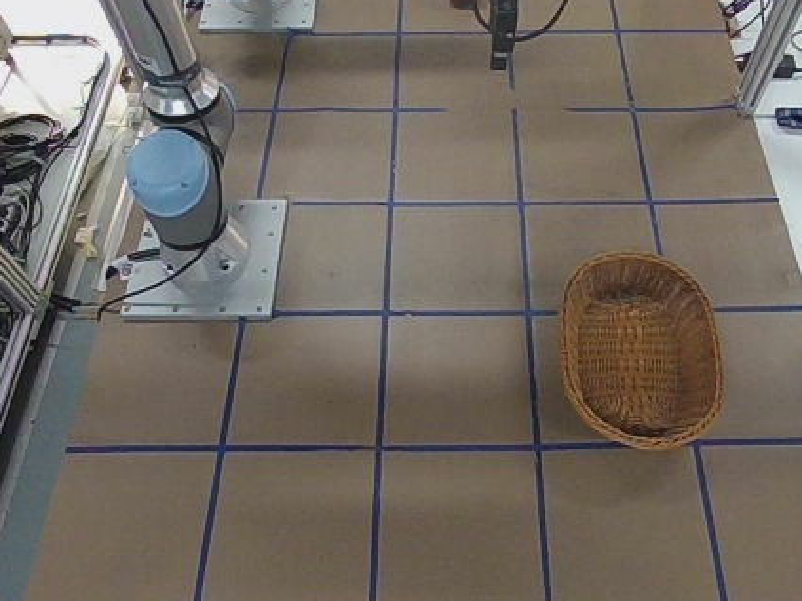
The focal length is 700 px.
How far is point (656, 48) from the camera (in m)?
1.514
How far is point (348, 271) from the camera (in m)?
1.225
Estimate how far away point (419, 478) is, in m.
1.040
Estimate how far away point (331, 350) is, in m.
1.151
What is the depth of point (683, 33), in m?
1.544
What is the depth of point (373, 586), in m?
0.965
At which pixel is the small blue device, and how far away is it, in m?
(791, 116), 1.493 m
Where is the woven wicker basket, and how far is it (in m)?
(641, 331), 1.141 m
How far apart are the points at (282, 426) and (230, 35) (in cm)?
95.3
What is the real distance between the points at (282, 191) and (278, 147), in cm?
11.8
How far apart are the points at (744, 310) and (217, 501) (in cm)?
90.0
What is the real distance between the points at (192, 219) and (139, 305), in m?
0.209
